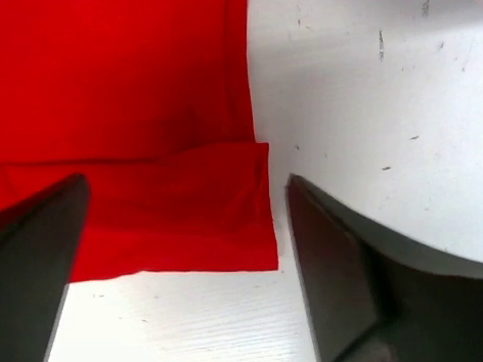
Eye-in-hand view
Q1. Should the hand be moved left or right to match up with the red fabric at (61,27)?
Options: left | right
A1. left

